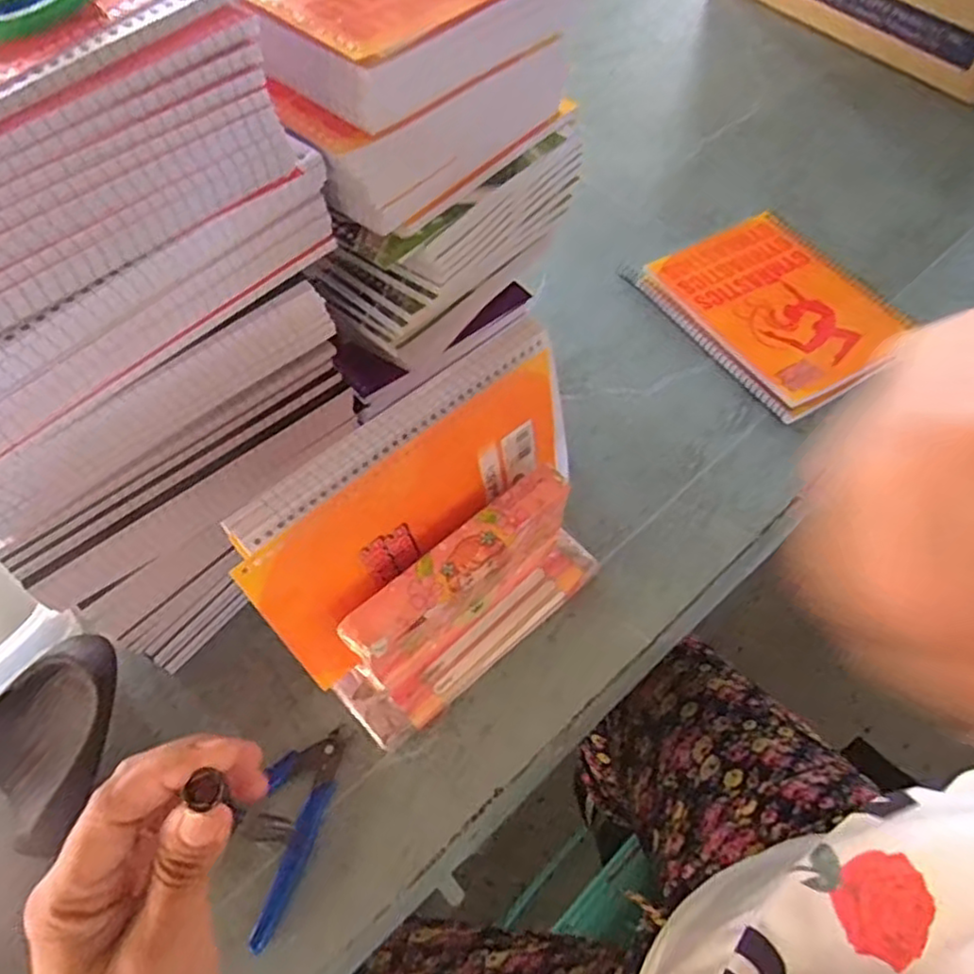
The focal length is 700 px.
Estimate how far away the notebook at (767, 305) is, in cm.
62.3
